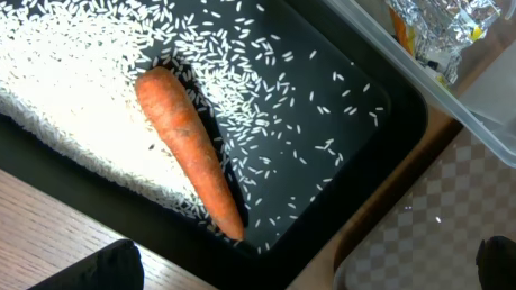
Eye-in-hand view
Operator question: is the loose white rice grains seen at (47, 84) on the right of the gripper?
No.
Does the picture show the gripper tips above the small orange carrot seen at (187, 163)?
No.
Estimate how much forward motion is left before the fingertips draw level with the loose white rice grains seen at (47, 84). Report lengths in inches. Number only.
5.8
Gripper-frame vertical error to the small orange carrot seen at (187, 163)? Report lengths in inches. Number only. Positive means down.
2.1
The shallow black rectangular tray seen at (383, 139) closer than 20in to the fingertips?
Yes.
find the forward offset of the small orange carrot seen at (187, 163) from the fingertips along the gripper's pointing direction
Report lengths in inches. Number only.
5.2
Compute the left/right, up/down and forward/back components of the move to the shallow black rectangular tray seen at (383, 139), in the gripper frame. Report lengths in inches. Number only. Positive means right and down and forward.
(2.3, 2.2, 6.7)
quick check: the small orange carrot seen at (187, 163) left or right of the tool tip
left
